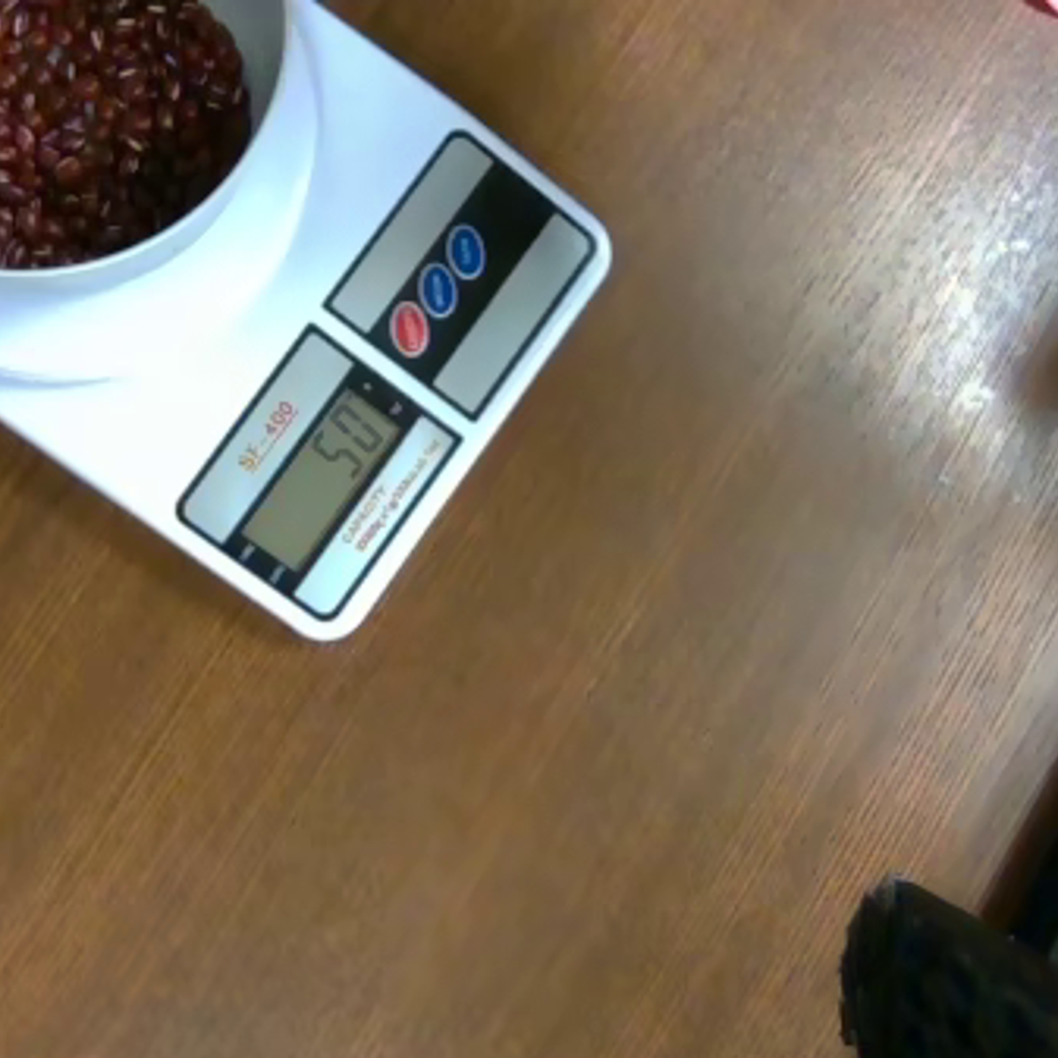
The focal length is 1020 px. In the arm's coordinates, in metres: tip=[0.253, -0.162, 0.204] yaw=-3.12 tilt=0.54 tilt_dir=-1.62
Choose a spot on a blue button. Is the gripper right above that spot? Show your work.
Blue button: pixel (466, 246)
Spot straight below the gripper: (355, 734)
Error right in the picture ≈ 0.031 m
Error up in the picture ≈ 0.145 m
Picture right, in the arm's axes = (cos(yaw), sin(yaw)) = (cos(-3.12), sin(-3.12)) = (-1.000, -0.022)
Picture up, in the arm's axes = (-sin(yaw), cos(yaw)) = (0.022, -1.000)
Move = error right × picture right + error up × picture up = 0.031 × (-1.000, -0.022) + 0.145 × (0.022, -1.000) = (-0.028, -0.146) m
Target = tip + move = (0.253, -0.162) + (-0.028, -0.146) = (0.225, -0.308) m
Length of the move = √((-0.028)² + (-0.146)²) = 0.149 m
Lined up (within 0.02 m)? 0.149 ≥ 0.02, so no
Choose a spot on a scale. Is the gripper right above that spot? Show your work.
Scale: pixel (318, 356)
Spot straight below the gripper: (355, 734)
Error right in the picture ≈ -0.012 m
Error up in the picture ≈ 0.110 m
Picture right, in the arm's axes = (cos(yaw), sin(yaw)) = (cos(-3.12), sin(-3.12)) = (-1.000, -0.022)
Picture up, in the arm's axes = (-sin(yaw), cos(yaw)) = (0.022, -1.000)
Move = error right × picture right + error up × picture up = -0.012 × (-1.000, -0.022) + 0.110 × (0.022, -1.000) = (0.014, -0.110) m
Target = tip + move = (0.253, -0.162) + (0.014, -0.110) = (0.267, -0.272) m
Length of the move = √(0.014² + (-0.110)²) = 0.111 m
Lined up (within 0.02 m)? 0.111 ≥ 0.02, so no
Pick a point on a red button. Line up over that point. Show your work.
Red button: pixel (409, 324)
Spot straight below the gripper: (355, 734)
Error right in the picture ≈ 0.015 m
Error up in the picture ≈ 0.121 m
Picture right, in the arm's axes = (cos(yaw), sin(yaw)) = (cos(-3.12), sin(-3.12)) = (-1.000, -0.022)
Picture up, in the arm's axes = (-sin(yaw), cos(yaw)) = (0.022, -1.000)
Move = error right × picture right + error up × picture up = 0.015 × (-1.000, -0.022) + 0.121 × (0.022, -1.000) = (-0.012, -0.121) m
Target = tip + move = (0.253, -0.162) + (-0.012, -0.121) = (0.241, -0.283) m
Length of the move = √((-0.012)² + (-0.121)²) = 0.122 m
Lined up already (within 0.02 m)? 0.122 ≥ 0.02, so no
